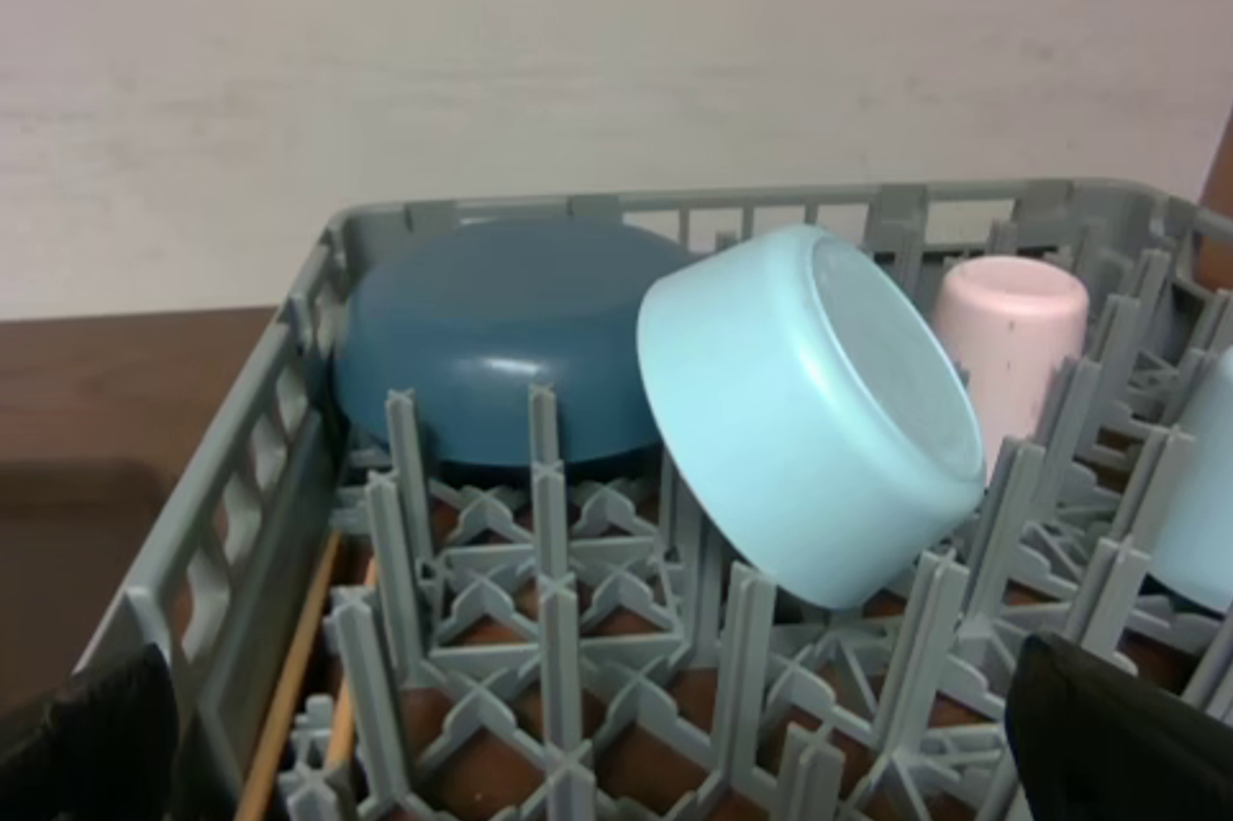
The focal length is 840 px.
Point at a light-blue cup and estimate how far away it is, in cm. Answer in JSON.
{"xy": [813, 414], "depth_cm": 20.6}
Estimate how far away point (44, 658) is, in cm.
31.0
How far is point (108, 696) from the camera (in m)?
0.081
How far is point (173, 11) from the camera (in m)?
0.502
